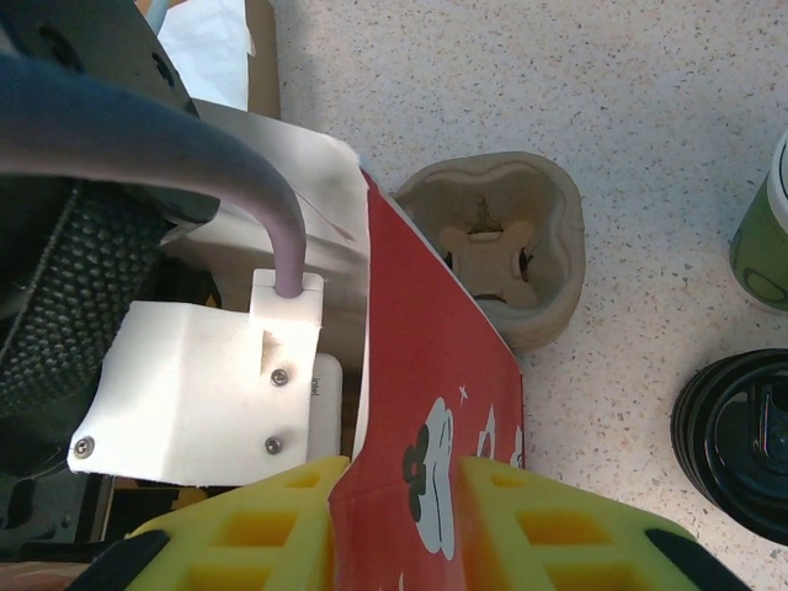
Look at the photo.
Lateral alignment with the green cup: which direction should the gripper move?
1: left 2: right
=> 2
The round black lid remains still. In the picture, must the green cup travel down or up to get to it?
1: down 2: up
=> 1
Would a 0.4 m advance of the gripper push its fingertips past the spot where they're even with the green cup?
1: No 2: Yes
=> 2
